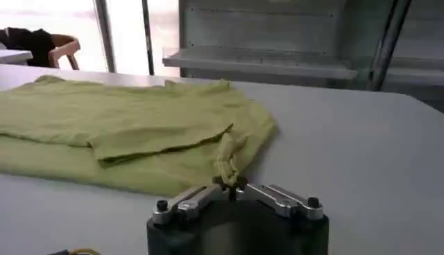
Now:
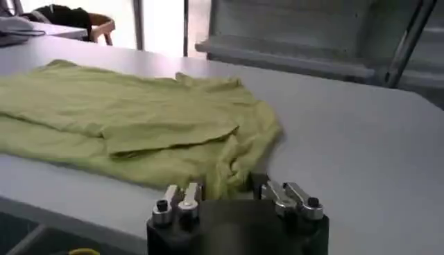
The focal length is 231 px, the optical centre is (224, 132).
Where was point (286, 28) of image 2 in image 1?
[260, 34]
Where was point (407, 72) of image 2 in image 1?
[392, 70]
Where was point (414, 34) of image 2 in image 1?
[394, 29]
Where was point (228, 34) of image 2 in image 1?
[200, 46]
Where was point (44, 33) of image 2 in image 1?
out of view
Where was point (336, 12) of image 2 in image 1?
[310, 13]
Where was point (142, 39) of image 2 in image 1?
[112, 57]
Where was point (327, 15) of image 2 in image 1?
[302, 17]
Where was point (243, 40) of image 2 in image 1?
[216, 50]
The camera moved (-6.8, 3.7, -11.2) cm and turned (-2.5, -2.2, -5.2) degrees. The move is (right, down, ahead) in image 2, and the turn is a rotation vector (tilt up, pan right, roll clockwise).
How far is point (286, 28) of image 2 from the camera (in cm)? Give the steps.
Match in image 1: (260, 34)
Lens distortion: small
With the camera's turn undone = (260, 34) rotated by (2.5, 2.2, 5.2) degrees = (279, 25)
Shift in x = 279 − 286 = -7 px, too small to triangulate
Estimated depth ≈ 141.7 cm
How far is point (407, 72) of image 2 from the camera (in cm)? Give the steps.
Match in image 1: (392, 70)
Lens distortion: small
With the camera's turn undone = (392, 70) rotated by (2.5, 2.2, 5.2) degrees = (414, 74)
Shift in x = 414 − 407 = 7 px, too small to triangulate
Estimated depth ≈ 112.6 cm
